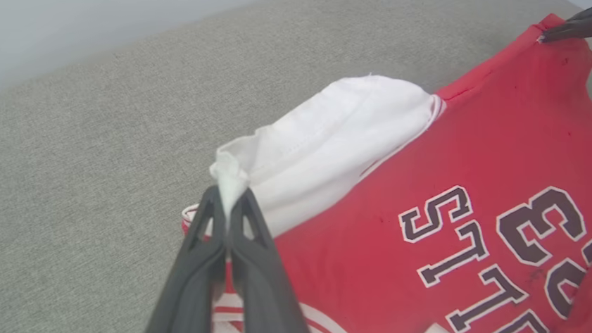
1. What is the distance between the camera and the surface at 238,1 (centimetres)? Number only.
59.9
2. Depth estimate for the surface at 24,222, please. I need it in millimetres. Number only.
221
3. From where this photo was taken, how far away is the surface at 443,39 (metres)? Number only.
0.417
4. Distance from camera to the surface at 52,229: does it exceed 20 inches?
no
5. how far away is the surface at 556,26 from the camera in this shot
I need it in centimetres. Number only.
36.1
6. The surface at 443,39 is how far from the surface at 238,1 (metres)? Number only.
0.355
